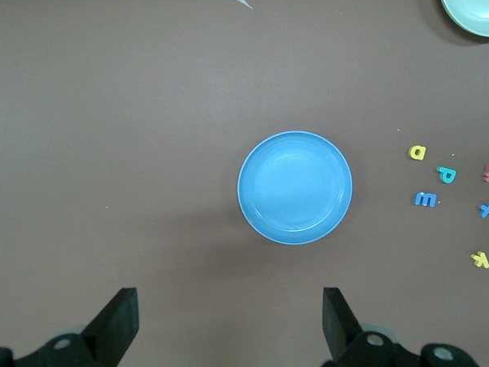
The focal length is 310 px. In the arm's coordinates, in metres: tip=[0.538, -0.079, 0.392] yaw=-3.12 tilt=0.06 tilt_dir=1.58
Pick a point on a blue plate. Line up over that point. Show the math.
Blue plate: at (294, 181)
Where the gripper would land: (245, 178)
Gap right in the image ≈ 0.086 m
Gap up in the image ≈ -0.007 m
Image right, in the arm's axes = (cos(yaw), sin(yaw)) = (cos(-3.12), sin(-3.12)) = (-1.000, -0.022)
Image up, in the arm's axes = (-sin(yaw), cos(yaw)) = (0.022, -1.000)
Move = gap right * image right + gap up * image up = 0.086 * (-1.000, -0.022) + (-0.007) * (0.022, -1.000) = (-0.086, 0.005) m
New position = tip + move = (0.538, -0.079) + (-0.086, 0.005) = (0.452, -0.074) m
Length of the move = sqrt((-0.086)^2 + 0.005^2) = 0.086 m
Already lined up (within 0.02 m)? 0.086 >= 0.02, so no
